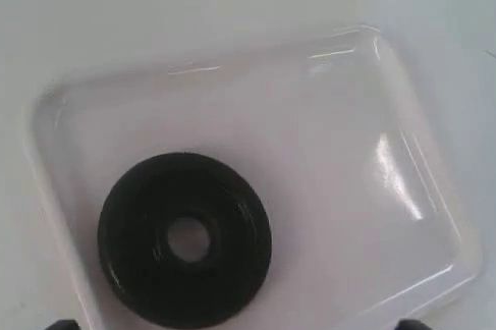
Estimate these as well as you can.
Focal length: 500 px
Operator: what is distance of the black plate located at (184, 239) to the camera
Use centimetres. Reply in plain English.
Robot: The black plate located at (184, 239) appears at a camera distance of 28.7 cm.
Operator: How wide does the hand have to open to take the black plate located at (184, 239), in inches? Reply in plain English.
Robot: The black plate located at (184, 239) is approximately 4.0 in in width.
